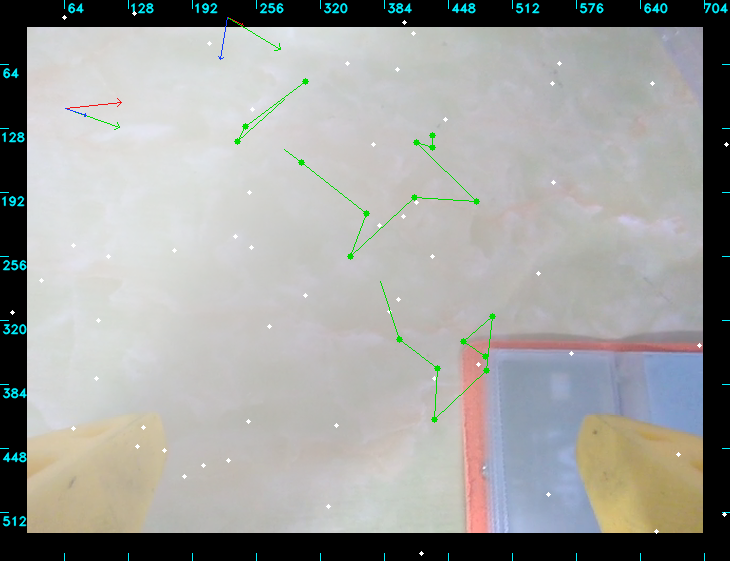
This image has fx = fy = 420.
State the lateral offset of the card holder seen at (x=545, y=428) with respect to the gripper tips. right by 7.1 centimeters
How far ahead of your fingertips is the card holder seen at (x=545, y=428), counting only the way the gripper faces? 4.9 centimeters
